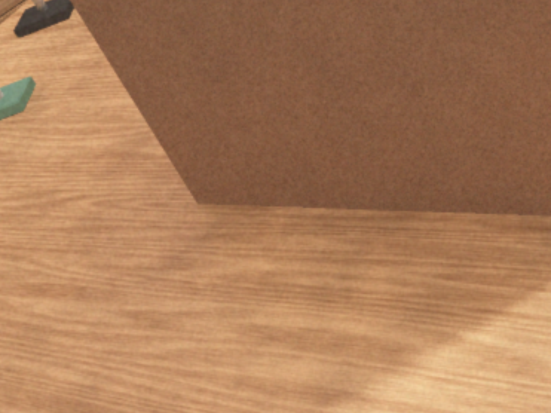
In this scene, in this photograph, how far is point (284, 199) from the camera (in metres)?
0.803

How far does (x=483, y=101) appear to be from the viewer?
62.1 centimetres

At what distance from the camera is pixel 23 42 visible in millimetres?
1374

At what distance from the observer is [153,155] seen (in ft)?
3.188

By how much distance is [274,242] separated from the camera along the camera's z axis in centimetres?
78.0

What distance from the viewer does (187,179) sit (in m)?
0.851

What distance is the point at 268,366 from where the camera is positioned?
26.69 inches

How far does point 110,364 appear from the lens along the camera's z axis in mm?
754

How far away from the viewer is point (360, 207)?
0.761 meters
